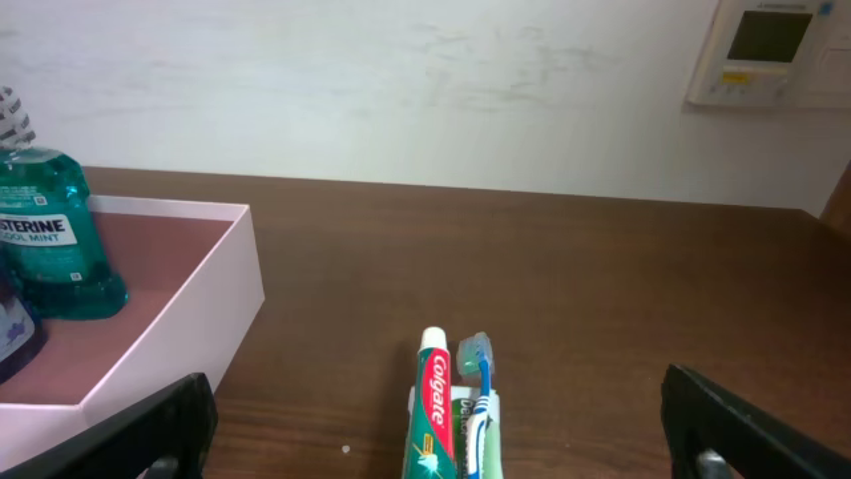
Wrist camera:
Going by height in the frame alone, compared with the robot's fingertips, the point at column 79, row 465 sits lower.
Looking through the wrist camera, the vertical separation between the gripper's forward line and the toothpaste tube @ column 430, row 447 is 4.5 in down.
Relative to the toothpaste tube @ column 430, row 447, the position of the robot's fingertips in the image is higher.
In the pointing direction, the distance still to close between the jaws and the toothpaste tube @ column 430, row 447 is 3.2 in.
